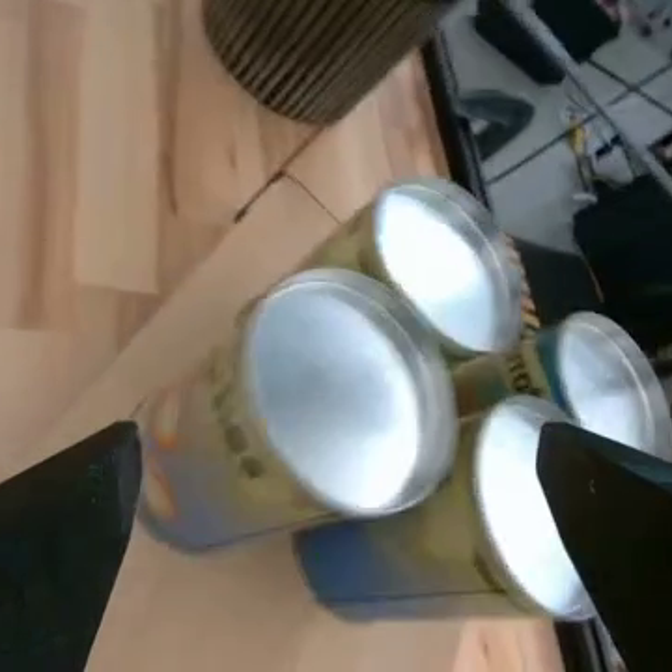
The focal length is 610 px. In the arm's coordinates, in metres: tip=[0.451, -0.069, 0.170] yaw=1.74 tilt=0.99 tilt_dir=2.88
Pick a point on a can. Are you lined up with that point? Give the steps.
Can: at (299, 437)
Where the gripper would land if it went straight down: (86, 563)
Error right in the picture: about 0.010 m
Error up in the picture: about 0.013 m
Picture right, in the arm's axes = (cos(yaw), sin(yaw)) = (cos(1.74), sin(1.74)) = (-0.168, 0.986)
Picture up, in the arm's axes = (-sin(yaw), cos(yaw)) = (-0.986, -0.168)
Move = error right * picture right + error up * picture up = 0.010 * (-0.168, 0.986) + 0.013 * (-0.986, -0.168) = (-0.014, 0.008) m
Target = tip + move = (0.451, -0.069) + (-0.014, 0.008) = (0.437, -0.061) m
Length of the move = sqrt((-0.014)^2 + 0.008^2) = 0.016 m
Lined up (within 0.02 m)? 0.016 < 0.02, so yes
